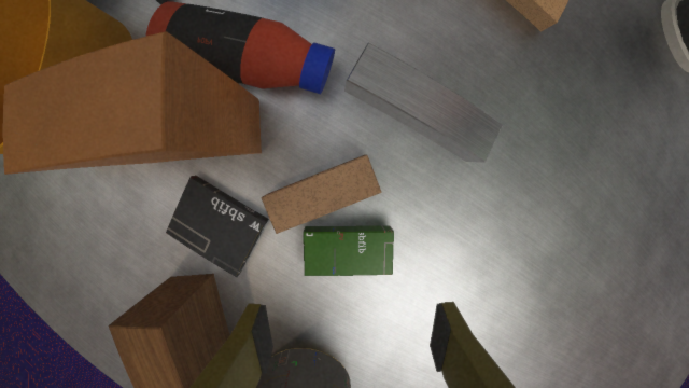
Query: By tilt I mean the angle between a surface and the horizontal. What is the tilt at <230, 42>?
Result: 9°
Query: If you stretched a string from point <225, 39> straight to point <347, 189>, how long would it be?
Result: 11 cm
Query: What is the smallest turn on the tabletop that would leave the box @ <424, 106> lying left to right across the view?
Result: 29°
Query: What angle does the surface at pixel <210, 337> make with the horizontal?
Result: 90°
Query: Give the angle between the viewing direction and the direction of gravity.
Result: 7°
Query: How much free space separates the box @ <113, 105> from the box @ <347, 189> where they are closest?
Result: 3 cm
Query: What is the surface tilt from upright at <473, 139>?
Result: 90°
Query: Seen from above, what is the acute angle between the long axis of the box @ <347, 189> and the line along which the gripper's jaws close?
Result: 21°
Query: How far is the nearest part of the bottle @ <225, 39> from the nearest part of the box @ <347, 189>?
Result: 5 cm
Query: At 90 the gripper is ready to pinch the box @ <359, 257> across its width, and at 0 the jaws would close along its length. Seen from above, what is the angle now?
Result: 1°
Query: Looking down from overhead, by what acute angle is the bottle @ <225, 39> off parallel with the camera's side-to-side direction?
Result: 18°
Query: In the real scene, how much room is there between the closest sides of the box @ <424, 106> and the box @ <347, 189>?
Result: 3 cm
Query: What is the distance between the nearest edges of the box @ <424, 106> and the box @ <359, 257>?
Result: 7 cm
